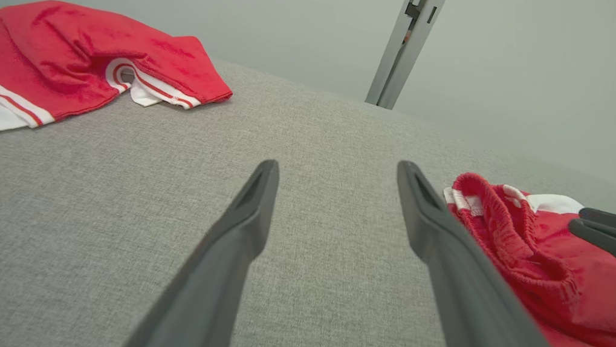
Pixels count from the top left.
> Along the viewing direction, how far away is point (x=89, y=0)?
Estimated at 638 millimeters.
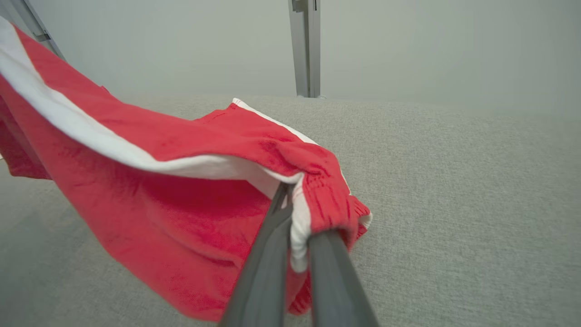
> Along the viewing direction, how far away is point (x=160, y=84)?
Estimated at 838 millimeters.
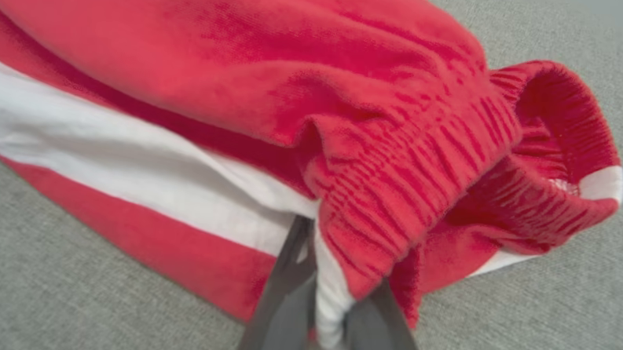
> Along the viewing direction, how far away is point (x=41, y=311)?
Estimated at 110 millimeters.
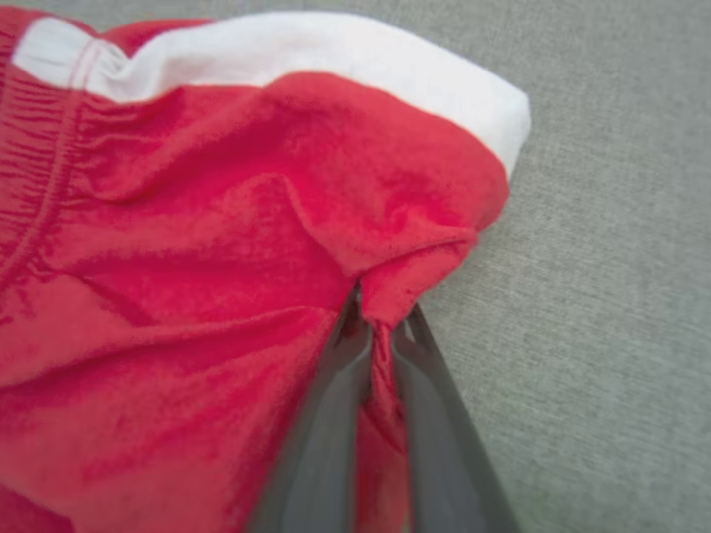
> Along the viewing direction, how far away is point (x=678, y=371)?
Estimated at 99 millimeters.
